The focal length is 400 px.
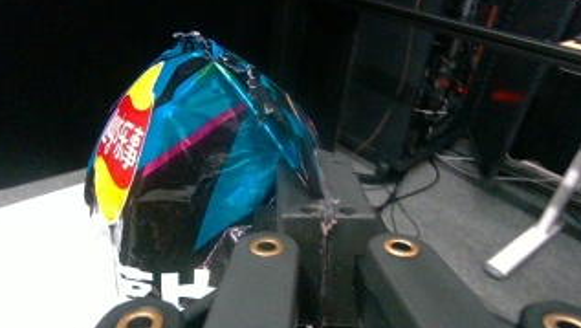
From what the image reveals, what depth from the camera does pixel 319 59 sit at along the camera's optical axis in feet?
5.127

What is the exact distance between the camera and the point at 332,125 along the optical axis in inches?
65.86

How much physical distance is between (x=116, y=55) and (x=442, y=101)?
1.377 metres

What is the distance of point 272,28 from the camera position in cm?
150.9

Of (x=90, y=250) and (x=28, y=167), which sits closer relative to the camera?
(x=90, y=250)

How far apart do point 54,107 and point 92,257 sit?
0.794m

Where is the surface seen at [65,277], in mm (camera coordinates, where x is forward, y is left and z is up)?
(451, 264, -133)

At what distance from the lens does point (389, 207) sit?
1.620 m

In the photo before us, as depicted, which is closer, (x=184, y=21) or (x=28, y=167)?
(x=28, y=167)

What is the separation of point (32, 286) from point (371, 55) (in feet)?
4.326

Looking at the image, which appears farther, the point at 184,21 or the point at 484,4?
the point at 484,4

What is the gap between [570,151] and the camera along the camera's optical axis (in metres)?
1.746

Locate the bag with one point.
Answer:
(195,174)

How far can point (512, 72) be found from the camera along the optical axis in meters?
1.640

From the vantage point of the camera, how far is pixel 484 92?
1.891 meters

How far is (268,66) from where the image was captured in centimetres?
157.2

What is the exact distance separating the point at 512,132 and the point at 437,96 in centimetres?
37.9

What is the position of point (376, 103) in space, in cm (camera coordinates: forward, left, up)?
(158.0, -33.5, 23.6)
